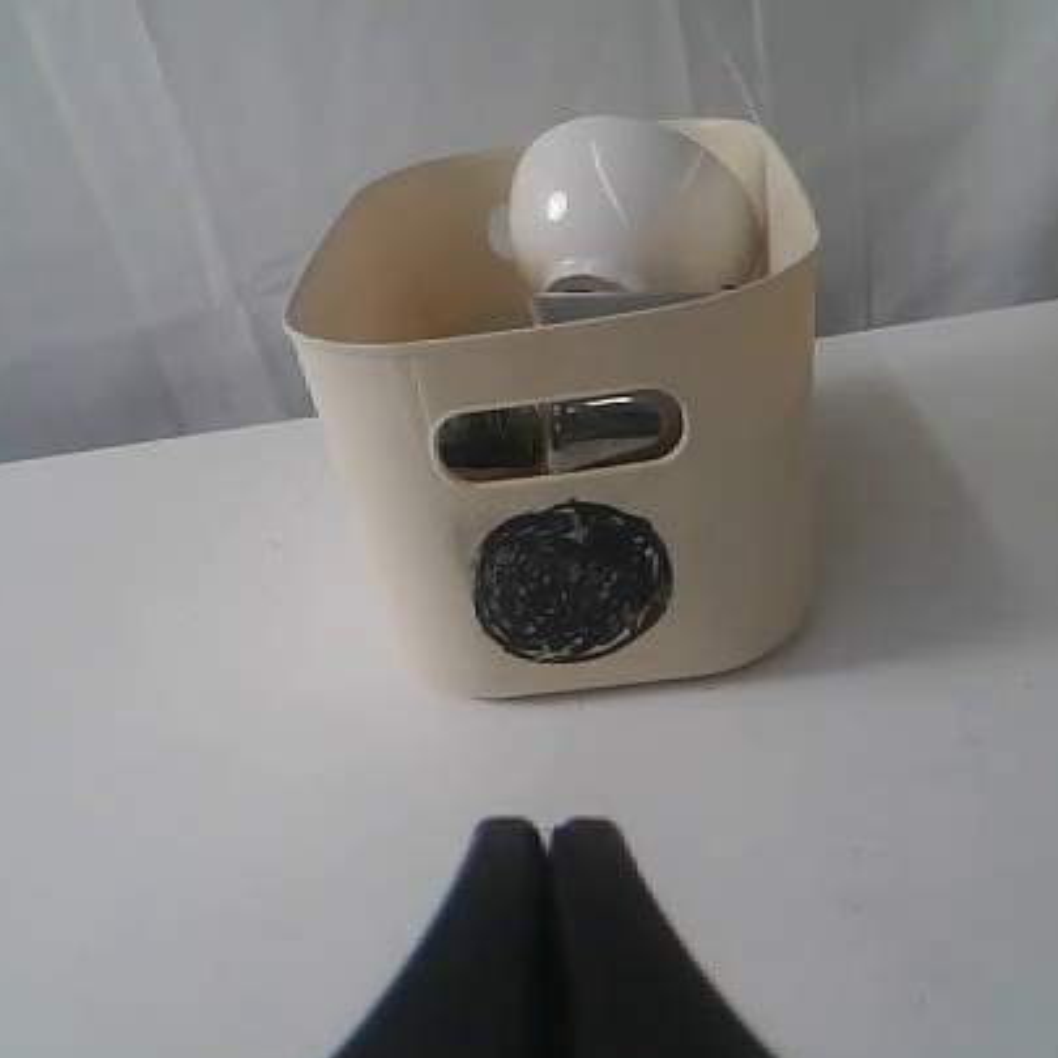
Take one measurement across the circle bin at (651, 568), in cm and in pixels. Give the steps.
Actual size ~ 15.6 cm
Edges: (332, 452), (810, 380)
Apparent size = sqrt((810 - 332)**2 + (452 - 380)**2) = 483 px
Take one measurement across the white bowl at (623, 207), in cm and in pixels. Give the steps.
Actual size ~ 10.2 cm
Edges: (510, 203), (753, 203)
Apparent size = 753 - 510 = 243 px
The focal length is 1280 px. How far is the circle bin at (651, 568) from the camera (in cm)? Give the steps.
Distance = focal length * actual size / apparent size = 1280 * 15.6 / 483 = 41.3 cm
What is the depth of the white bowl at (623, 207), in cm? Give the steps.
Distance = focal length * actual size / apparent size = 1280 * 10.2 / 243 = 53.7 cm
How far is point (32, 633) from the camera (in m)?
0.57
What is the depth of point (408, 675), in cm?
49.1
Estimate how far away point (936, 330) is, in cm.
70.3
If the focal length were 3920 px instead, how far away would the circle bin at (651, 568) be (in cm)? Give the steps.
Distance = focal length * actual size / apparent size = 3920 * 15.6 / 483 = 126.6 cm
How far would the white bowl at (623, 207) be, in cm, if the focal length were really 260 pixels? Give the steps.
Distance = focal length * actual size / apparent size = 260 * 10.2 / 243 = 10.9 cm
